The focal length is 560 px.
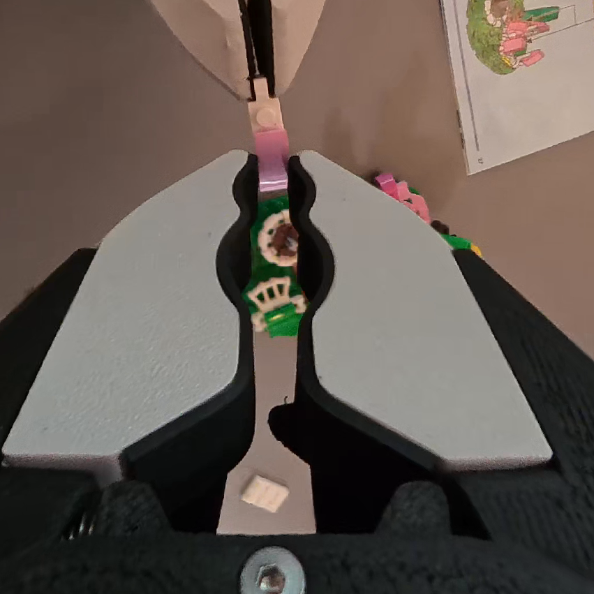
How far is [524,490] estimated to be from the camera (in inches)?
2.64

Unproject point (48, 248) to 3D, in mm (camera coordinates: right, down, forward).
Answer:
(-119, -25, 264)

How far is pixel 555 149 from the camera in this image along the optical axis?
0.317 m

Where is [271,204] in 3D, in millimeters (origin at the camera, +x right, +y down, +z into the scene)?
(-13, -49, 277)

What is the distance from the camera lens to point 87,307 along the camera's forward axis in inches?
3.32

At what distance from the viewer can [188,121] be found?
0.837 ft

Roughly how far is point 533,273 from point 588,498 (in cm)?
30.8

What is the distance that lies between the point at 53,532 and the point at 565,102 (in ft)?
1.078

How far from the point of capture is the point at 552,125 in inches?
12.17

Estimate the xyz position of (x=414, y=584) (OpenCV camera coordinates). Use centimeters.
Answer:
(1.0, 2.4, 5.6)

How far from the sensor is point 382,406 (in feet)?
0.242

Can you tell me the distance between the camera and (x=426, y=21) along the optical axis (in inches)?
10.39

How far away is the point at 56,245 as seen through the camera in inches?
10.42

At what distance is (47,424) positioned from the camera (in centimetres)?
7.1
